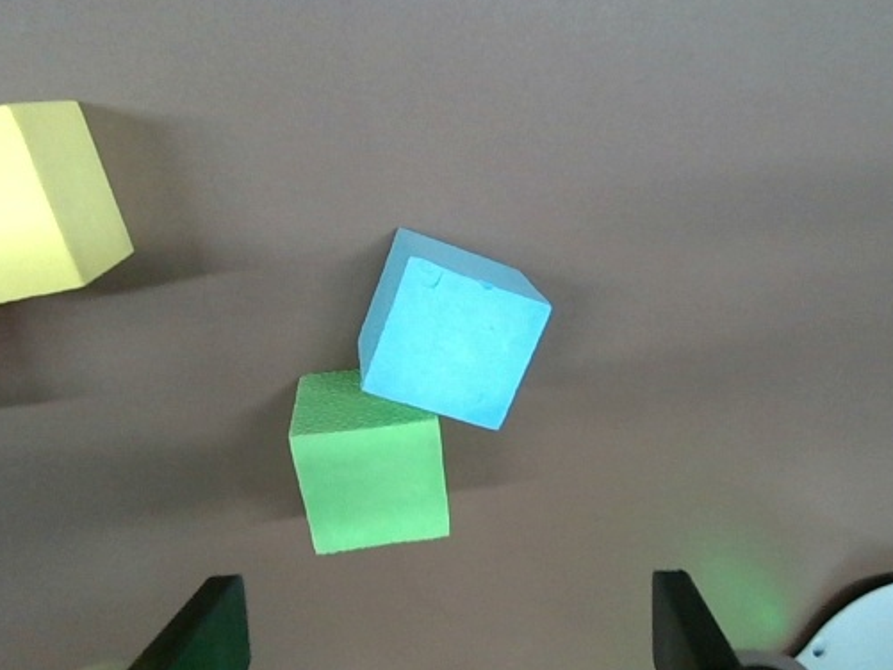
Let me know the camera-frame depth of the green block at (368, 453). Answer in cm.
I'd say 27.9 cm.
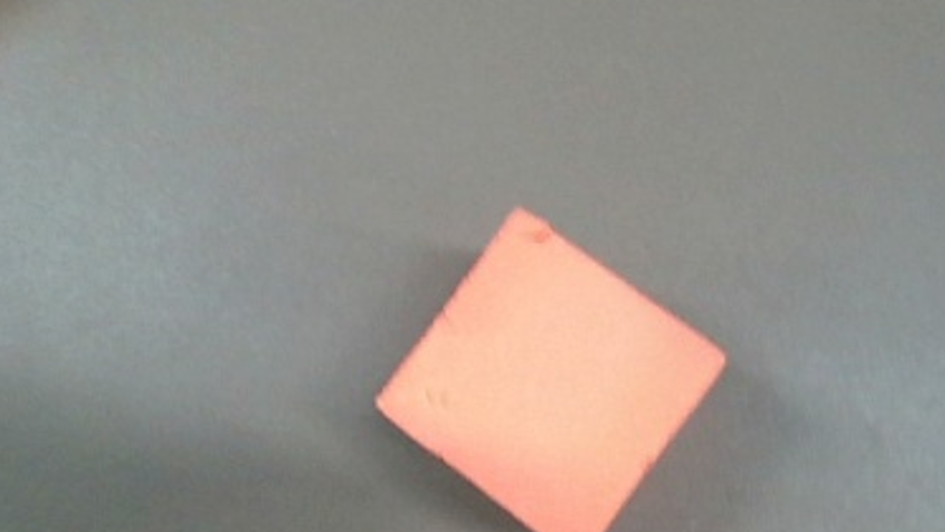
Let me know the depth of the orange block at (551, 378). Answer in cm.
I'd say 23.5 cm.
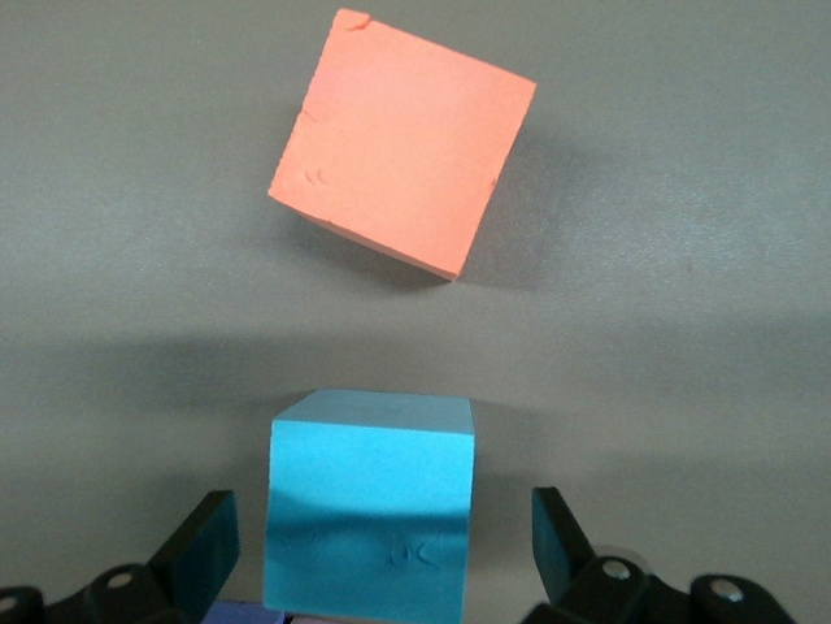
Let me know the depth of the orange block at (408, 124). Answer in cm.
I'd say 14.4 cm.
